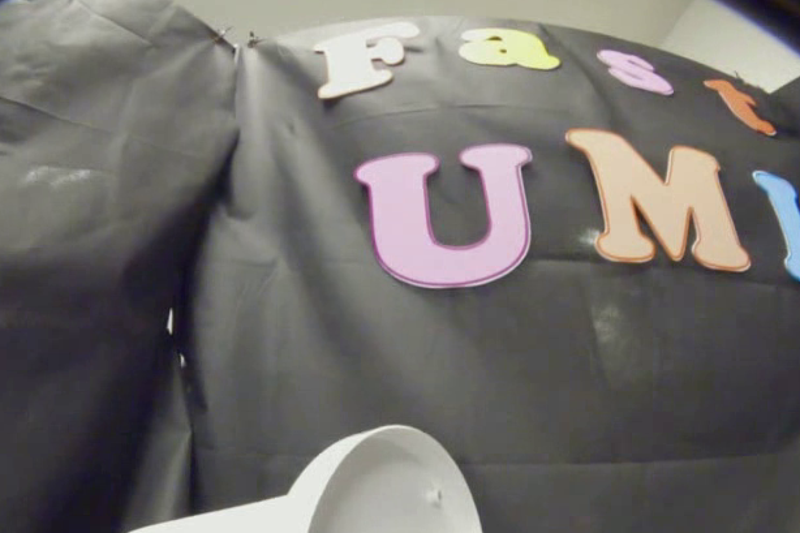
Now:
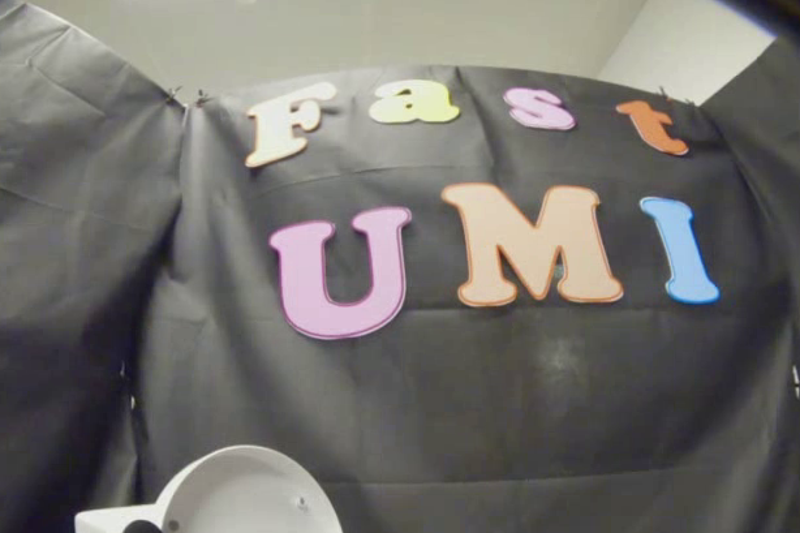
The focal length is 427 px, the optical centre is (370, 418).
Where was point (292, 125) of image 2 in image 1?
[371, 59]
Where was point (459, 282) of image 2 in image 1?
[593, 232]
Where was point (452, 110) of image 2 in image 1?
[551, 59]
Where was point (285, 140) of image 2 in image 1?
[366, 72]
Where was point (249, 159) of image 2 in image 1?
[322, 91]
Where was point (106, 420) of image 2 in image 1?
[150, 384]
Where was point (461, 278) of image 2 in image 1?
[596, 228]
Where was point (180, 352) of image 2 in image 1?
[244, 300]
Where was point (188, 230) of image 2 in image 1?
[248, 164]
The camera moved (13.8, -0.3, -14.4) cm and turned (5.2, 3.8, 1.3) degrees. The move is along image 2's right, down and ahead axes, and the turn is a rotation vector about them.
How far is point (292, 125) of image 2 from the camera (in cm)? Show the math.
Match in image 1: (371, 59)
Lens distortion: too large to triangulate
Estimated depth ≈ 83.0 cm
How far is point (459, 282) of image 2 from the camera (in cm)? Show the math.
Match in image 1: (593, 232)
Lens distortion: too large to triangulate
Estimated depth ≈ 75.5 cm
